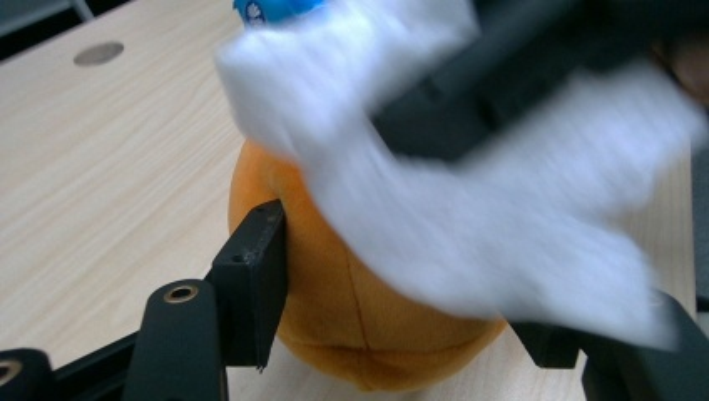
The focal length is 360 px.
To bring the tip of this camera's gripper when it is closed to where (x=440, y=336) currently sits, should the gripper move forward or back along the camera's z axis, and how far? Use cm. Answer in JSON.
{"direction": "back", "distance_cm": 2.0}

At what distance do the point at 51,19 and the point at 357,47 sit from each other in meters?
2.180

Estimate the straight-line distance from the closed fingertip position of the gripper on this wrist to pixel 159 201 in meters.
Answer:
0.185

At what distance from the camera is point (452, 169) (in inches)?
2.81

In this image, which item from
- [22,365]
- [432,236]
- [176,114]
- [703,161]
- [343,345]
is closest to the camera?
[22,365]

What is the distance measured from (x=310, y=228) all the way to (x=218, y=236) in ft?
0.478

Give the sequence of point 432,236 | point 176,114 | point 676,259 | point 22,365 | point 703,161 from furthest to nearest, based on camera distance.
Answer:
point 176,114 → point 703,161 → point 676,259 → point 432,236 → point 22,365

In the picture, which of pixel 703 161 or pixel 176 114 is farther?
pixel 176 114

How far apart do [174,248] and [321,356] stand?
0.149 m

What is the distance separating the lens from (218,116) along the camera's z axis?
29.1 centimetres

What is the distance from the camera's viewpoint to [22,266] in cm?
21.2

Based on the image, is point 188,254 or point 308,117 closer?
point 308,117

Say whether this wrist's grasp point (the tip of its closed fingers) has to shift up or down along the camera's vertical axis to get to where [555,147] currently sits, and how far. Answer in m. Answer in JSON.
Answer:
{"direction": "up", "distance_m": 0.017}

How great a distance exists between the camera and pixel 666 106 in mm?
68

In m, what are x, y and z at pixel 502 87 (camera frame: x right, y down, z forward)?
(0.026, -0.020, 0.063)

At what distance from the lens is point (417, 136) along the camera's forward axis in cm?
6.5

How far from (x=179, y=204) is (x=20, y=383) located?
196mm

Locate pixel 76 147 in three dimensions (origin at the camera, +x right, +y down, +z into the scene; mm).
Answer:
(-216, -41, 279)

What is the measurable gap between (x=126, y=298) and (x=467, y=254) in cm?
19.3

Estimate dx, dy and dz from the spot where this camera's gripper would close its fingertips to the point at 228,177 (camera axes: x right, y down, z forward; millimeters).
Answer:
(-95, -23, 133)

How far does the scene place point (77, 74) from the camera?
13.82 inches

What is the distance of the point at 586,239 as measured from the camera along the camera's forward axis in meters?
0.069

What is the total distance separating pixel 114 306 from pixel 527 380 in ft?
0.677

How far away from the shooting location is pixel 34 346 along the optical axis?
180mm

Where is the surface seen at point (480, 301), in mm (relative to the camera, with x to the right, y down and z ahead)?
(26, 21, 75)

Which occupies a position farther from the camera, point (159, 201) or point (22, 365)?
point (159, 201)

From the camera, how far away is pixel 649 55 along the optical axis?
67mm
